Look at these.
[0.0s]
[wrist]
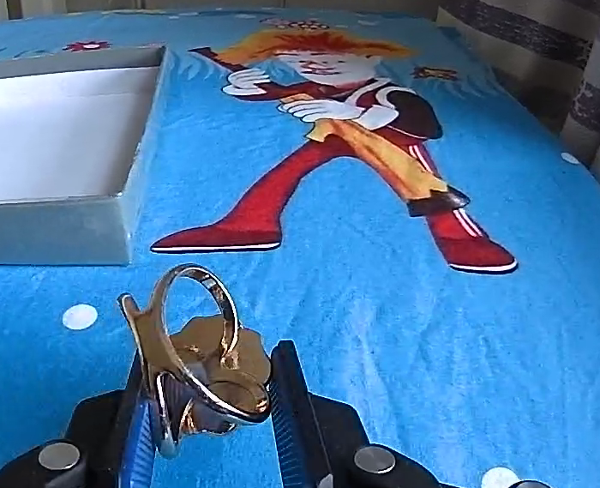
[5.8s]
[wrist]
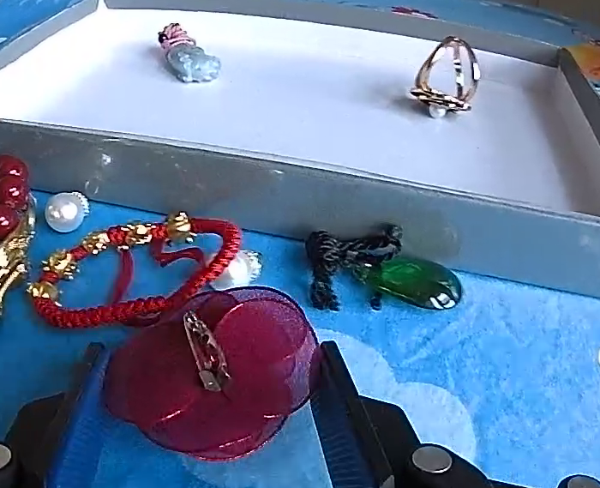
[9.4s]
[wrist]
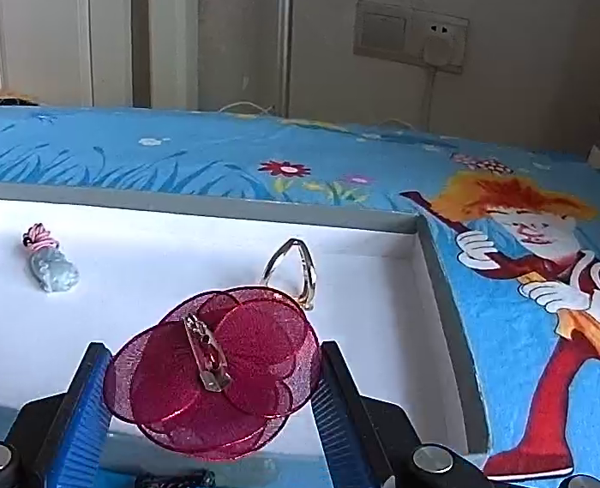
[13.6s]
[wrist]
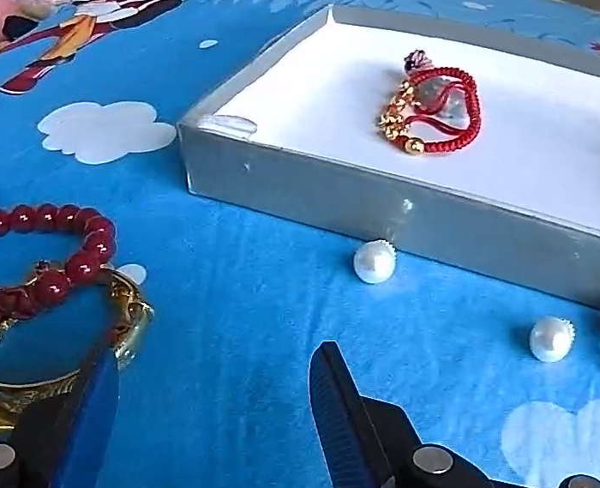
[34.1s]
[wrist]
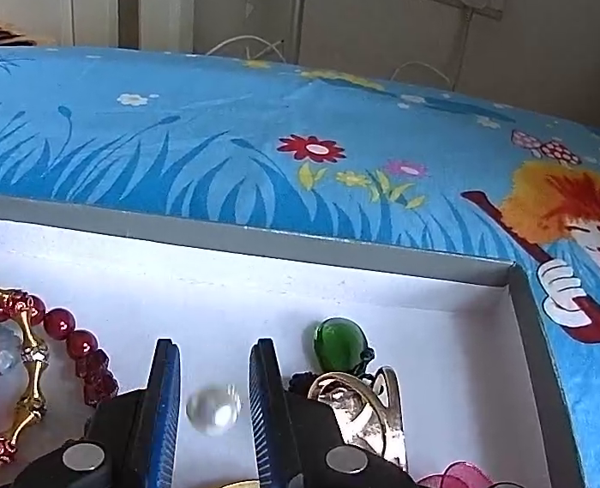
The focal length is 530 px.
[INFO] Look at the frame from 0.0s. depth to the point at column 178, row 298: 0.185 m
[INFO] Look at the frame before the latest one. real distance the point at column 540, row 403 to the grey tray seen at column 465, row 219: 0.062 m
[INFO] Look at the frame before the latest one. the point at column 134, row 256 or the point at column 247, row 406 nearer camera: The point at column 247, row 406
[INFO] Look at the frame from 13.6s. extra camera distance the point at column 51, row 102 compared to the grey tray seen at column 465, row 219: 0.124 m
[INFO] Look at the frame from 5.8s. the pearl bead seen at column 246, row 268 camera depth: 0.154 m
